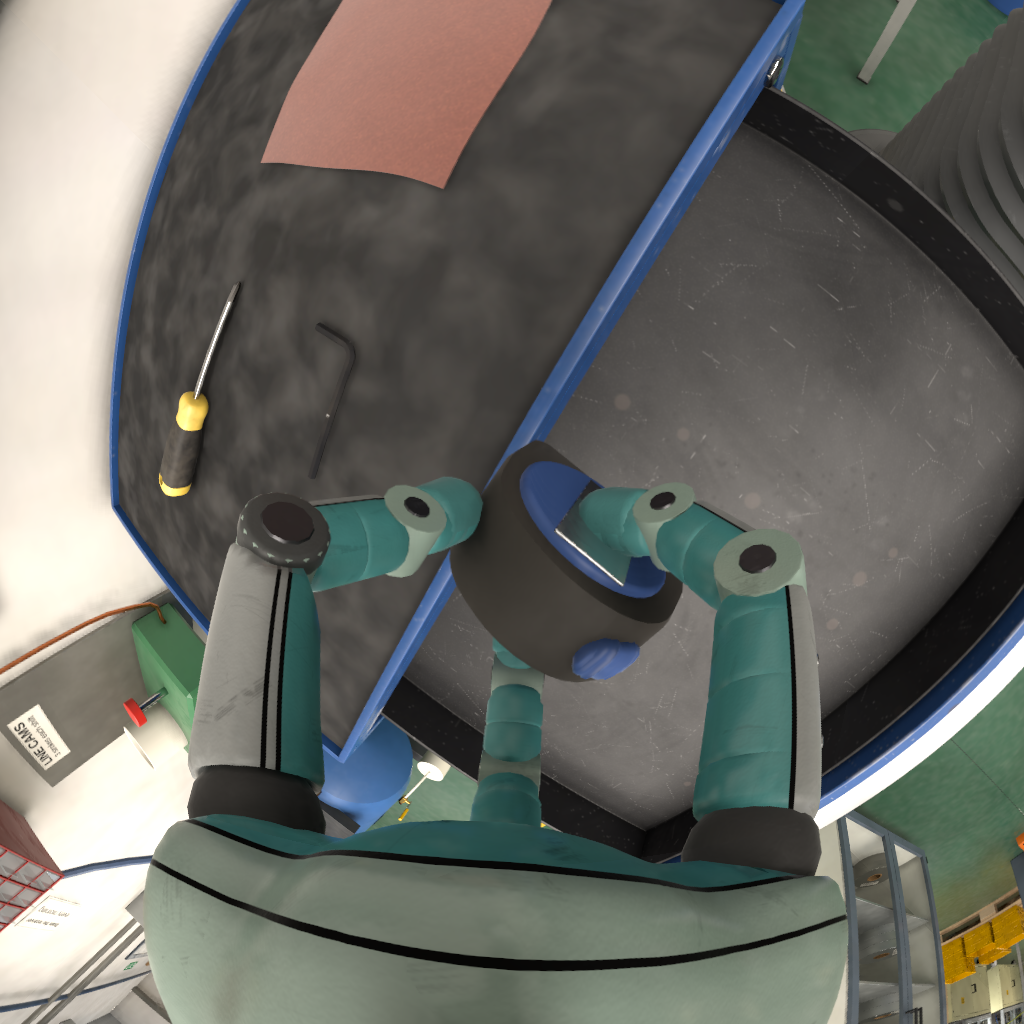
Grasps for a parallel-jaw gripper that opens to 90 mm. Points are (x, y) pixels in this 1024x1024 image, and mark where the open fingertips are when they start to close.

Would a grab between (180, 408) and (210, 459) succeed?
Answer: Yes

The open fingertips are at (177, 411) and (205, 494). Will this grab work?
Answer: Yes

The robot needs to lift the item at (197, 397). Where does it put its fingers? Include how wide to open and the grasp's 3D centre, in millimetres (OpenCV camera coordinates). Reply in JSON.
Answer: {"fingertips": [[192, 380], [216, 409]], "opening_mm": 43, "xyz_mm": [-246, -94, 294]}

